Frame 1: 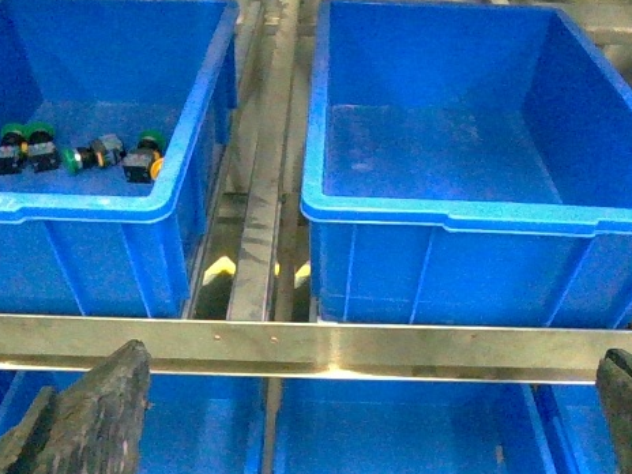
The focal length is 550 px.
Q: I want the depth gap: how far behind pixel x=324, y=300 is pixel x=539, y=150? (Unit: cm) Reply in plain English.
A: 28.1 centimetres behind.
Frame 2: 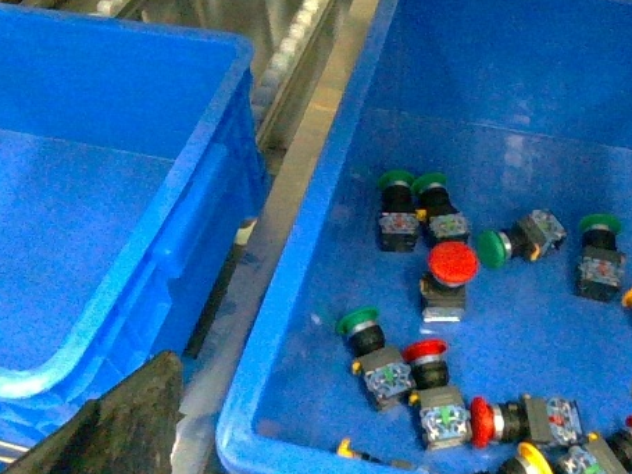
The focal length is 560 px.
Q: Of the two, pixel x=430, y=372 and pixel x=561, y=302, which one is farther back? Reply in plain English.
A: Pixel x=561, y=302.
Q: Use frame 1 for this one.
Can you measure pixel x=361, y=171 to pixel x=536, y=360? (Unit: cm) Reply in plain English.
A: My estimate is 36.5 centimetres.
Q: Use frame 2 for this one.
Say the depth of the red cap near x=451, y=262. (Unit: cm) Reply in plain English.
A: It's 44.3 centimetres away.
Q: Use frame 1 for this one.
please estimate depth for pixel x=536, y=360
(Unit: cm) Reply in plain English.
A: Depth: 48.4 centimetres.
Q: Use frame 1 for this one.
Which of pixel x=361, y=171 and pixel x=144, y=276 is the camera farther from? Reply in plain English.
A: It would be pixel x=361, y=171.
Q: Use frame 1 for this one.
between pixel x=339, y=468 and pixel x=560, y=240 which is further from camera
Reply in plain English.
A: I think pixel x=339, y=468.
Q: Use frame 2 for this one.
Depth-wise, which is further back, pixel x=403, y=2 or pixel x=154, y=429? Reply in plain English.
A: Pixel x=403, y=2 is the more distant one.
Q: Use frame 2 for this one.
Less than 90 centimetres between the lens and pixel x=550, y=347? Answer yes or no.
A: Yes
